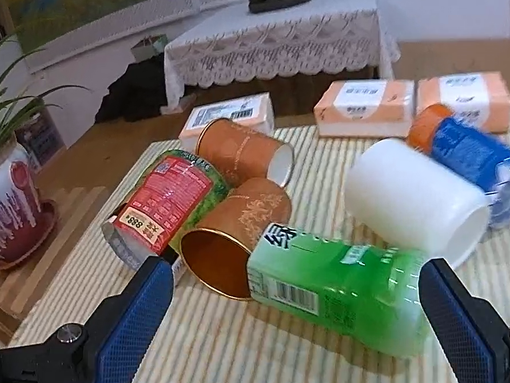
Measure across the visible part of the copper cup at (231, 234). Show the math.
Actual size ≈ 10.0 cm
Edge pixels: (207, 285), (260, 178)
Apparent size = √((260 − 207)² + (285 − 178)²) = 119 px
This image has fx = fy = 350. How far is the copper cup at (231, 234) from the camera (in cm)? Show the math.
Depth = focal length × actual size ÷ apparent size = 350 × 10.0 ÷ 119 = 29.4 cm
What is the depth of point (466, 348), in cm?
7.2
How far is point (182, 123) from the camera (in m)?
1.317
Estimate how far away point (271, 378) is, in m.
0.204
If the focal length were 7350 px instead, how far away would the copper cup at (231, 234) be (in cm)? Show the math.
Depth = focal length × actual size ÷ apparent size = 7350 × 10.0 ÷ 119 = 617.6 cm
